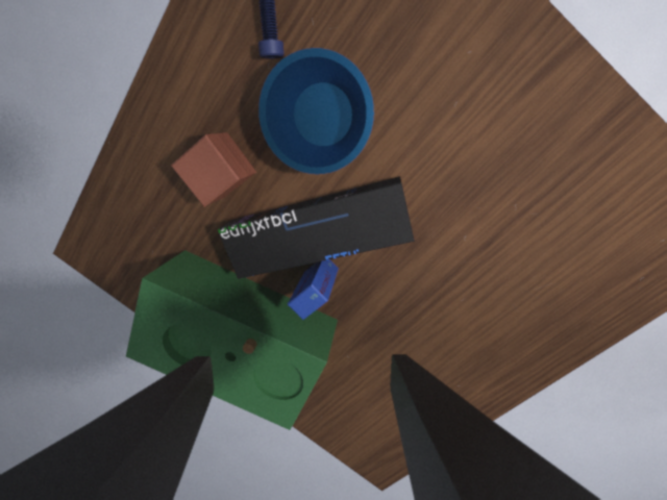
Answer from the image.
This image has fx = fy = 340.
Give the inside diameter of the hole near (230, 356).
roughly 0.9 centimetres

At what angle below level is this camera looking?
roughly 67 degrees

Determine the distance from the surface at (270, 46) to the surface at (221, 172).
roughly 8.3 centimetres

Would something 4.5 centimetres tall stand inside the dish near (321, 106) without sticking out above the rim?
nope

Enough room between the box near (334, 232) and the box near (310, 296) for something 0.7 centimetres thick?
nope

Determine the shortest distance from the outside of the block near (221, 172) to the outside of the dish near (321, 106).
roughly 2.8 centimetres

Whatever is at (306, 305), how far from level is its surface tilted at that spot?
roughly 0 degrees

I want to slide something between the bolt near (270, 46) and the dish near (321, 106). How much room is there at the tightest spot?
roughly 1.4 centimetres

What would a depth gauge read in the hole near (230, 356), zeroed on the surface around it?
roughly 0.6 centimetres

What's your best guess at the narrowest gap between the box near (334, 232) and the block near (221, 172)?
roughly 1.9 centimetres

